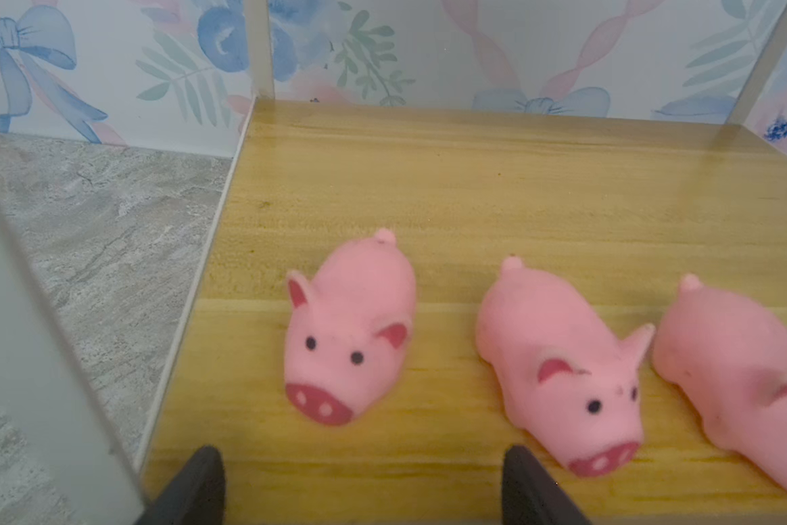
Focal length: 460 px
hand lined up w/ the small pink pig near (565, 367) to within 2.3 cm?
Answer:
no
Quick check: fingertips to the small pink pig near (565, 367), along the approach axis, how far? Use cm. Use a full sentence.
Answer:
The remaining forward travel before the fingers are even with the small pink pig near (565, 367) is 1.3 cm.
